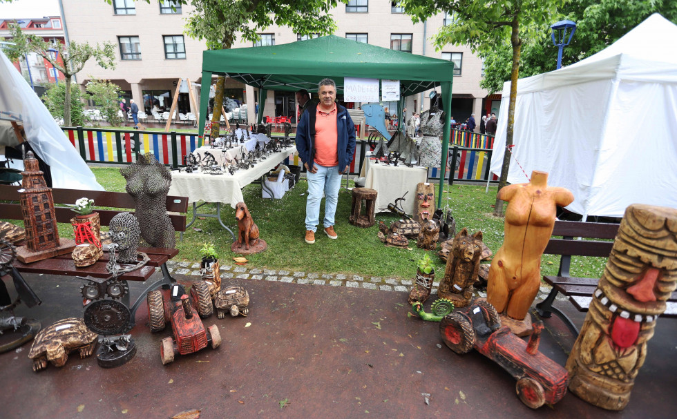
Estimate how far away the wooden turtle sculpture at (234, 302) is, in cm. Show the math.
Edge pixels: (214, 302), (249, 302)
True size ≈ 29.8 cm
Size in pixels = 249 - 214 = 35 px
Focal length ≈ 340 px
Depth = focal length · true size / size in pixels = 340 · 29.8 / 35 = 289.5 cm
